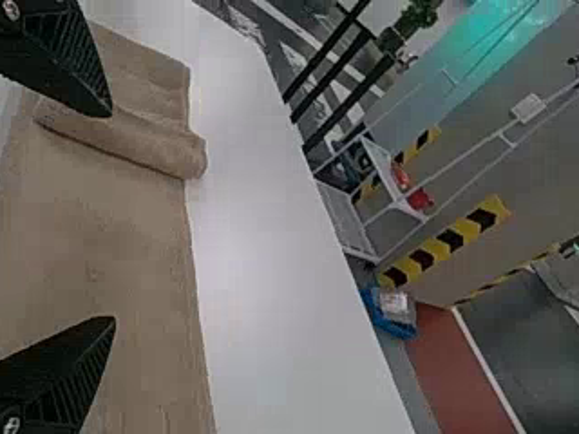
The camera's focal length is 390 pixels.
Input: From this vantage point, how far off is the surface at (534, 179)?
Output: It's roughly 75.0 in from the lens.
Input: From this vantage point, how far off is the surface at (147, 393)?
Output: It's roughly 9.9 in from the lens.
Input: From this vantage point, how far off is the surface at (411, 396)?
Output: It's roughly 75.5 in from the lens.
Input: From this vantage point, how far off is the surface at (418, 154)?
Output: It's roughly 96.4 in from the lens.
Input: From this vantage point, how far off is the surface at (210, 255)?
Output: It's roughly 15.1 in from the lens.
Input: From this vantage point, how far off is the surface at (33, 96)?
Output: It's roughly 13.5 in from the lens.
